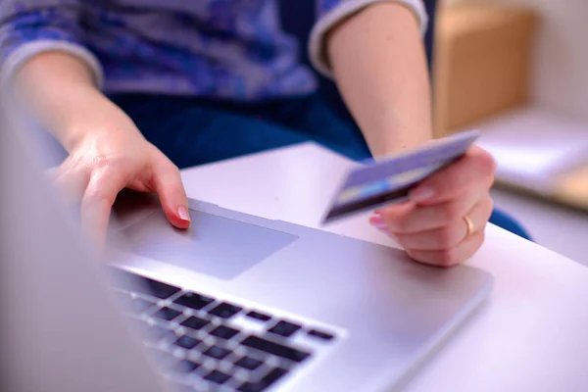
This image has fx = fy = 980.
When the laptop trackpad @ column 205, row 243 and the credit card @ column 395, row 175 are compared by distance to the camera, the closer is the credit card.
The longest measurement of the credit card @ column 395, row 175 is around 0.086 metres.
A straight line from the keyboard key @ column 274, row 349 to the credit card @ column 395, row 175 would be 0.100 metres long.
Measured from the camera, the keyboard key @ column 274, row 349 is 0.445 metres away.
